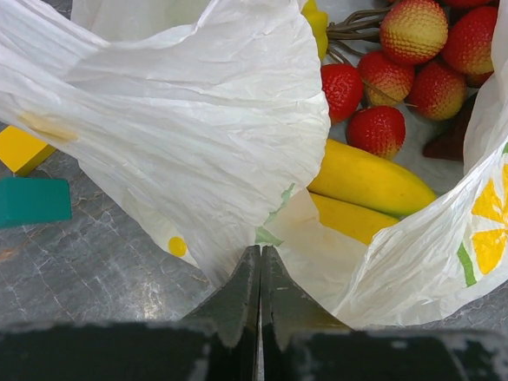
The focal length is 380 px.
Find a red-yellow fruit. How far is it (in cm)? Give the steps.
Pixel: (415, 22)
Edges: (380, 32), (447, 32)
Size in the image = 447 − 380 = 67 px
True size ≈ 3.6 cm
Distance from the camera = focal length × true size ÷ size in the image = 380 × 3.6 ÷ 67 = 20.4 cm
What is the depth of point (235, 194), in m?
0.14
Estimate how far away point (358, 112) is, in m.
0.24
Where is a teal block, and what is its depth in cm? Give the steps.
Pixel: (26, 200)
Edges: (24, 178), (30, 224)
Size in the image = √((30 − 24)² + (224 − 178)²) = 46 px
True size ≈ 2.7 cm
Distance from the camera = focal length × true size ÷ size in the image = 380 × 2.7 ÷ 46 = 22.3 cm
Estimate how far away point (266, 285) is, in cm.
10.3
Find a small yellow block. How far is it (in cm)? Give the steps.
Pixel: (16, 147)
Edges: (4, 130), (37, 164)
Size in the image = √((37 − 4)² + (164 − 130)²) = 47 px
True size ≈ 2.7 cm
Distance from the camera = focal length × true size ÷ size in the image = 380 × 2.7 ÷ 47 = 21.8 cm
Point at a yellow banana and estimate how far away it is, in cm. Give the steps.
Pixel: (361, 180)
Edges: (366, 207), (384, 159)
Size in the image = √((384 − 366)² + (207 − 159)²) = 51 px
True size ≈ 2.9 cm
Distance from the camera = focal length × true size ÷ size in the image = 380 × 2.9 ÷ 51 = 21.6 cm
